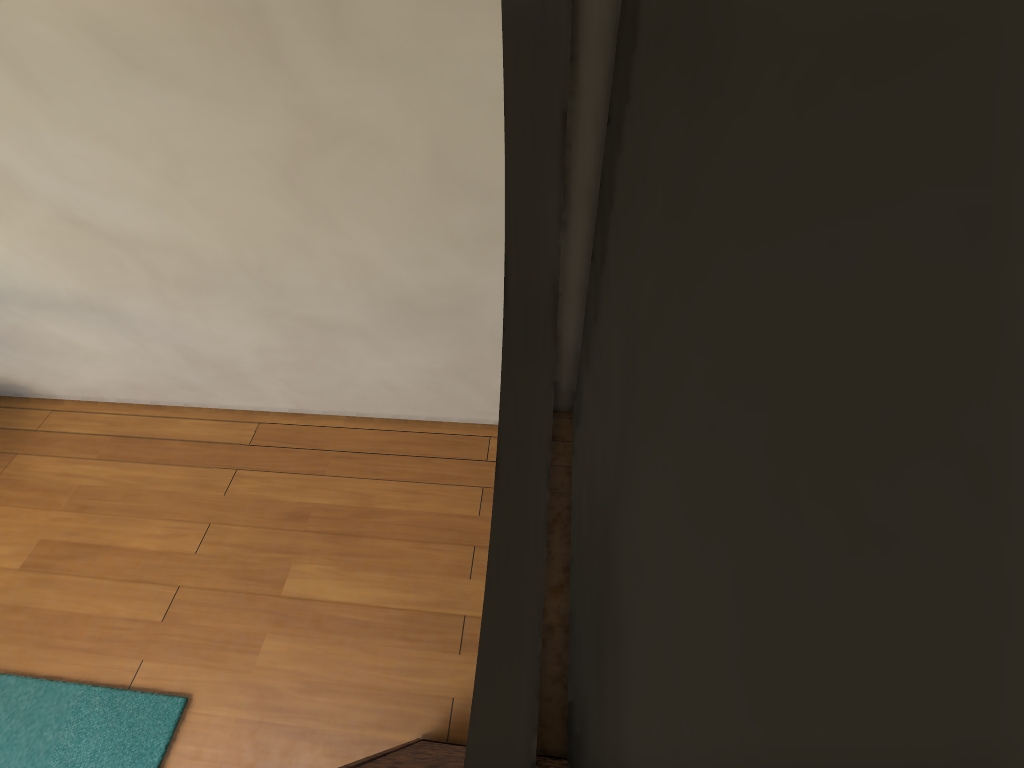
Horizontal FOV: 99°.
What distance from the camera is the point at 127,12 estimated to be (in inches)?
35.62

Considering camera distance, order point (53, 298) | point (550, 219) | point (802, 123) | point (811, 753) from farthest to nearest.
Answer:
point (53, 298)
point (802, 123)
point (811, 753)
point (550, 219)

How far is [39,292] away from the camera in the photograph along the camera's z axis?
1672 millimetres

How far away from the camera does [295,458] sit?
211.7 centimetres

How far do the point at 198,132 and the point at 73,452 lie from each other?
205.1 cm

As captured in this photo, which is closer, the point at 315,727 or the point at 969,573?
the point at 969,573

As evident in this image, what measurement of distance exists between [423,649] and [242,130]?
5.711 feet

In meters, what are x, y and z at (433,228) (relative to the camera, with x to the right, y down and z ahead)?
(-0.228, -0.451, 1.264)

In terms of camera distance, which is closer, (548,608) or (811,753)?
(811,753)

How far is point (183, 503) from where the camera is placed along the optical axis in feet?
6.601

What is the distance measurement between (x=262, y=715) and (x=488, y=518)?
1.035m

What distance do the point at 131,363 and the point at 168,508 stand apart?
2.280 ft

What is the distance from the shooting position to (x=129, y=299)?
165.5 centimetres

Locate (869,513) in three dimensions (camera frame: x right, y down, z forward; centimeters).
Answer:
(10.9, 4.0, 13.3)

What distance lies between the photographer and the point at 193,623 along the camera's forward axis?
1717 millimetres

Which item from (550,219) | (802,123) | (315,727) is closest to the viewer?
(550,219)

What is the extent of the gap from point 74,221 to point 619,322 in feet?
5.703

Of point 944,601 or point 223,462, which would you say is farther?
point 223,462

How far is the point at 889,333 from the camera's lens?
5.07 inches

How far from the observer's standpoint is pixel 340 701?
5.072 feet

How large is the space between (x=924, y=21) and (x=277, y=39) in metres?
1.181

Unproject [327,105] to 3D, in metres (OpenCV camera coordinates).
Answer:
(-0.430, -0.649, 1.016)

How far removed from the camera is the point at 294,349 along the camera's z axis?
1815 mm
